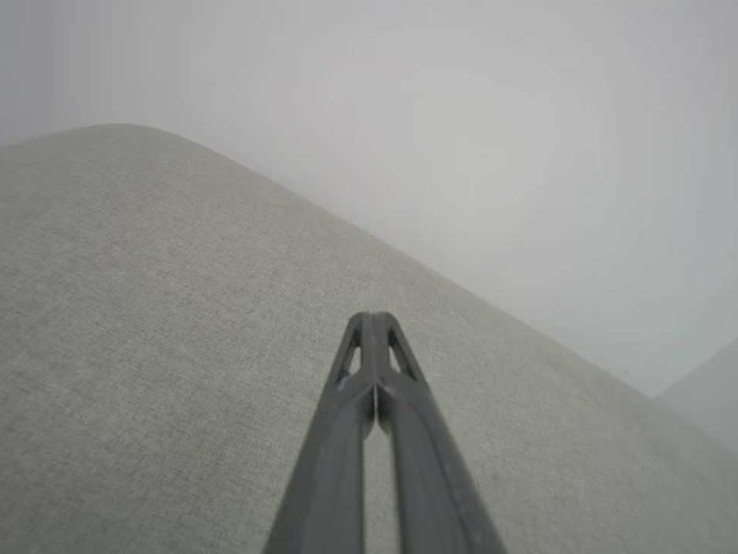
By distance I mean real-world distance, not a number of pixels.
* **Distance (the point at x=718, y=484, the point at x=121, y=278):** 53.9 centimetres
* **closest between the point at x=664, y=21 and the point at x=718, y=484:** The point at x=718, y=484
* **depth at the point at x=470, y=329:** 34.8 centimetres
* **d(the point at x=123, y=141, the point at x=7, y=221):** 16.2 centimetres
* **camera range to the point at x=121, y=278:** 23.1 centimetres
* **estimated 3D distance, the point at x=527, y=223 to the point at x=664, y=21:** 31.1 centimetres
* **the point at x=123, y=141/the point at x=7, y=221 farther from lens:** The point at x=123, y=141
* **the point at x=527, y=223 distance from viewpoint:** 61.8 centimetres
